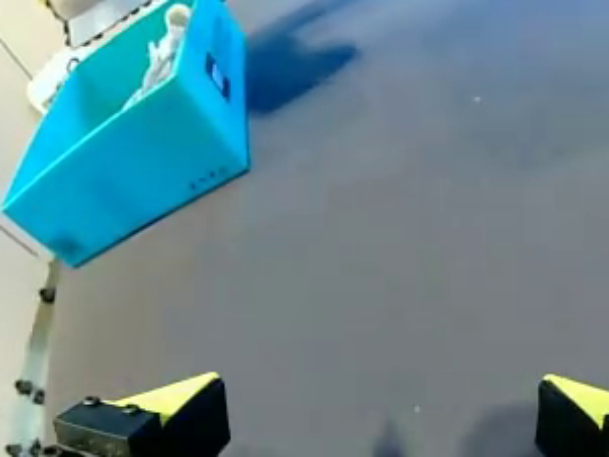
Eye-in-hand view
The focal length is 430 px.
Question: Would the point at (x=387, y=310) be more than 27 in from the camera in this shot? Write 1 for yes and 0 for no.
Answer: 0

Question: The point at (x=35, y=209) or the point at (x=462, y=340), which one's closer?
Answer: point at (x=462, y=340)

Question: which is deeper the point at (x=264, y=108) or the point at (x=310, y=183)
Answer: point at (x=264, y=108)

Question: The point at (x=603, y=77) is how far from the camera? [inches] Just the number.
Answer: 12.6

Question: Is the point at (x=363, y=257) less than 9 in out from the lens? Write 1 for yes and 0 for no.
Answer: 0

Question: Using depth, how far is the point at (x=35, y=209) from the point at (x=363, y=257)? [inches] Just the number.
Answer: 15.5

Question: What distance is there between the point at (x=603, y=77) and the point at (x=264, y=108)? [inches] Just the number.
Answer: 15.5

